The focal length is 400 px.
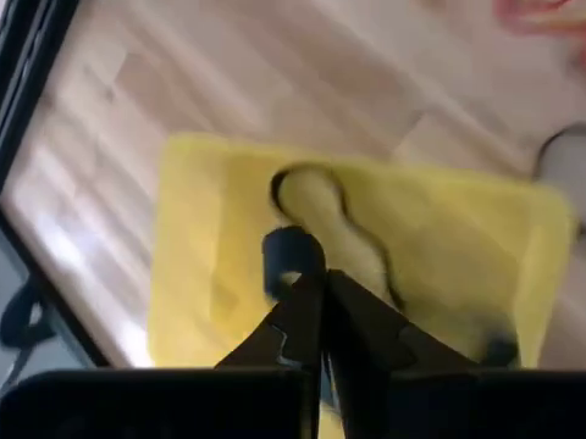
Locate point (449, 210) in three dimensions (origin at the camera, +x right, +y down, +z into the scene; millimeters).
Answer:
(104, -6, 262)

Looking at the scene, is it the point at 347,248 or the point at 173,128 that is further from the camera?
the point at 173,128

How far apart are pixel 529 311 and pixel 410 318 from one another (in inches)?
2.93

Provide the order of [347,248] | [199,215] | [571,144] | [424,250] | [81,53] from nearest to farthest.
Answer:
[571,144] → [424,250] → [347,248] → [199,215] → [81,53]

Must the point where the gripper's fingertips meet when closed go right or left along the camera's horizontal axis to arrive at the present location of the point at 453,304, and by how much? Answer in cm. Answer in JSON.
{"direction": "right", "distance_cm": 9.9}

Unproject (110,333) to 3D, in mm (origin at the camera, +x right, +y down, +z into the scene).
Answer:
(-199, 125, 428)

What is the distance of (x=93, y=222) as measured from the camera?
0.422 meters

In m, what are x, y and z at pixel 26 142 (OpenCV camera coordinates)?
(-0.313, -0.091, 0.462)

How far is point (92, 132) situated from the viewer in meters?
0.408

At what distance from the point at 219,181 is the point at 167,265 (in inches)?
3.82

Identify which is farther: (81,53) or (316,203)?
(81,53)

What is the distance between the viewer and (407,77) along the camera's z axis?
265 mm

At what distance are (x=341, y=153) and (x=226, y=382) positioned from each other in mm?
267

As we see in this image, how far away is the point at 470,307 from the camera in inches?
10.35

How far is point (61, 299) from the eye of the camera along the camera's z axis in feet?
1.492

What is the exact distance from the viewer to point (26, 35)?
419mm

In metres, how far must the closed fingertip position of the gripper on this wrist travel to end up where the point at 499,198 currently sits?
0.187

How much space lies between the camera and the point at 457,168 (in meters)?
0.258

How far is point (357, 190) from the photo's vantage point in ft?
0.945

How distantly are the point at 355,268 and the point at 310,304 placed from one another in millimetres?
217

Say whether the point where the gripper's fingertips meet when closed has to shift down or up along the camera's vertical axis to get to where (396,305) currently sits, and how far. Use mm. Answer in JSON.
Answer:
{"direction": "down", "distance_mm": 42}

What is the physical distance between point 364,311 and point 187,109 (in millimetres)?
313

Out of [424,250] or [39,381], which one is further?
[424,250]

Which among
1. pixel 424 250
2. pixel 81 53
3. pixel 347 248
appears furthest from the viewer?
pixel 81 53

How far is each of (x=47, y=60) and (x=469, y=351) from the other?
1.599 ft

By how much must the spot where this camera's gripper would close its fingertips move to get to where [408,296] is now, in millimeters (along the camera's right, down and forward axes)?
(71, 35, 170)

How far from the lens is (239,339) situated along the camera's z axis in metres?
0.348
